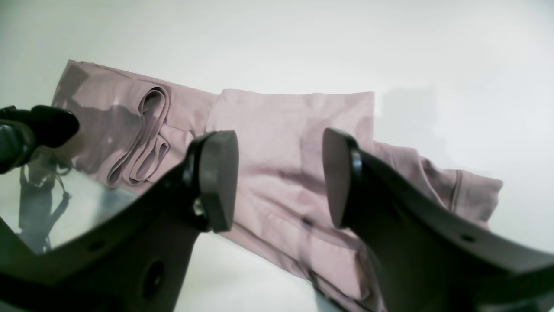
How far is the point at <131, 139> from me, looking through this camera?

24.4 cm

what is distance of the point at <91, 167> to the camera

25.0 cm

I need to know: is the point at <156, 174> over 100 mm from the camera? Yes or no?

yes

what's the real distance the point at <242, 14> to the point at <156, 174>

19.3 cm

